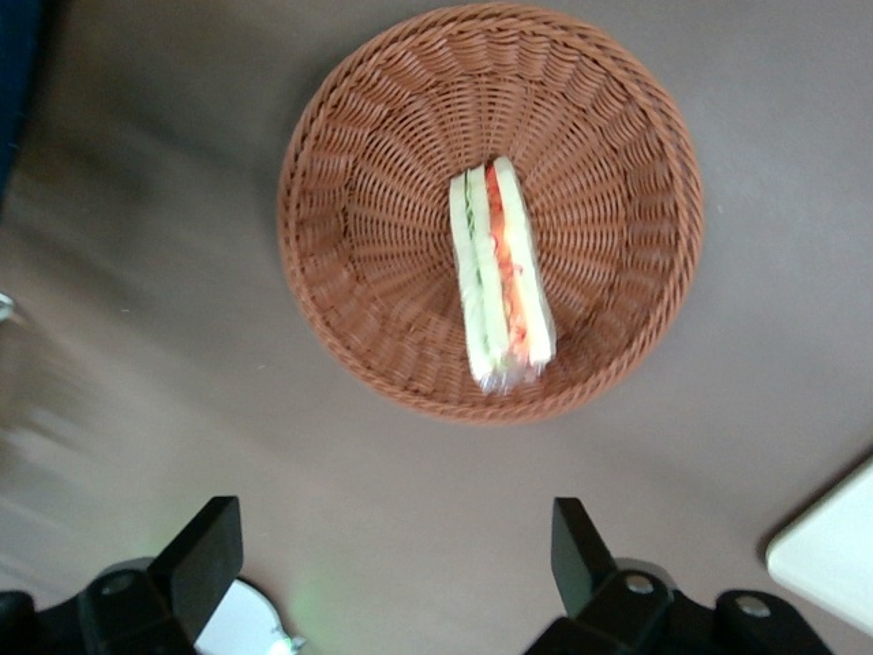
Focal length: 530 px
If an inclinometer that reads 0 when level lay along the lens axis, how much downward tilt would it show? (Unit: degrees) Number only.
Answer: 66
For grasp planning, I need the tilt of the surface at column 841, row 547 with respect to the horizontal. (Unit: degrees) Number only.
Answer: 1
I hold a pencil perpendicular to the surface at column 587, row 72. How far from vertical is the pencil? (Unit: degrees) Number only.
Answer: 56
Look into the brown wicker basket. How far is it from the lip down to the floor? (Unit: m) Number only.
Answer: 0.045
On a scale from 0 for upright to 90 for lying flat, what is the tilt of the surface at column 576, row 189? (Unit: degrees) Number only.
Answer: 82
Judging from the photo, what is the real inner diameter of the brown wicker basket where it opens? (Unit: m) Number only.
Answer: 0.273
